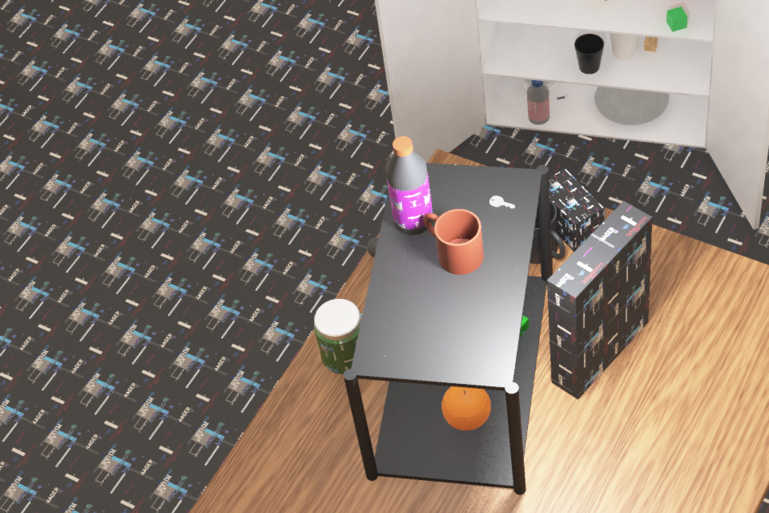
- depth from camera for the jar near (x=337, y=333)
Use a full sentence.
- As far as I can tell, the jar near (x=337, y=333) is 9.1 ft from the camera.
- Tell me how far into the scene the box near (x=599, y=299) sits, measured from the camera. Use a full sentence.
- The scene depth at the box near (x=599, y=299) is 8.6 ft.
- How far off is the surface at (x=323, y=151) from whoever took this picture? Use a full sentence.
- Measured from the camera, the surface at (x=323, y=151) is 14.6 ft away.
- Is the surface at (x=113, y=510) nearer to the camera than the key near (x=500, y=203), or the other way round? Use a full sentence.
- Between the surface at (x=113, y=510) and the key near (x=500, y=203), the nearer to the camera turns out to be the key near (x=500, y=203).
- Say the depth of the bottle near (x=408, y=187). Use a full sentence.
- The bottle near (x=408, y=187) lies at roughly 8.4 ft from the camera.
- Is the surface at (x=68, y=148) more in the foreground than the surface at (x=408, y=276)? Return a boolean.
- False
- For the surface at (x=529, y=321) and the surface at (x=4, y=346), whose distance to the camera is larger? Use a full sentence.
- Seen from the camera, of the surface at (x=529, y=321) and the surface at (x=4, y=346) the further one is the surface at (x=4, y=346).
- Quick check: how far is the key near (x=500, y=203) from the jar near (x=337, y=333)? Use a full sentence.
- Measured in 3D, the distance from the key near (x=500, y=203) to the jar near (x=337, y=333) is 1.2 ft.
